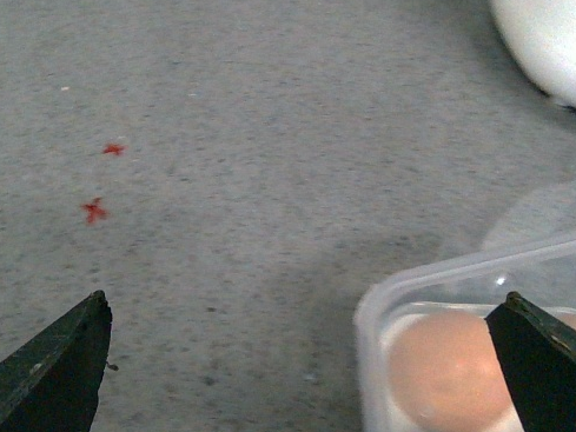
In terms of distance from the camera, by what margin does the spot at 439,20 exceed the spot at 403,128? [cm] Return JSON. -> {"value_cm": 9.4}
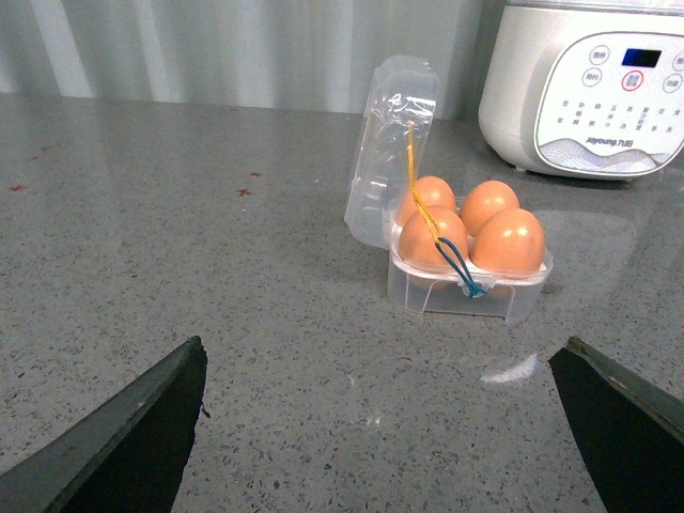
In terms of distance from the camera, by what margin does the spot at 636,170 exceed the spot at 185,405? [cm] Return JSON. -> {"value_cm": 35.6}
